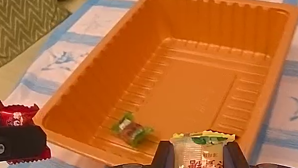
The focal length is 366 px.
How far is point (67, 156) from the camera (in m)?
0.379
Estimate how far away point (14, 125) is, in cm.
18.1
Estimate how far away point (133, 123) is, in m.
0.389
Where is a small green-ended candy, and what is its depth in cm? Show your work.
Location: (131, 129)
Edges: (118, 120), (147, 141)
Size in the image = √((147 − 118)² + (141 − 120)²) = 36 px
Real size ≈ 3.9 cm
Depth = focal length × real size / size in the image = 366 × 3.9 / 36 = 39.6 cm
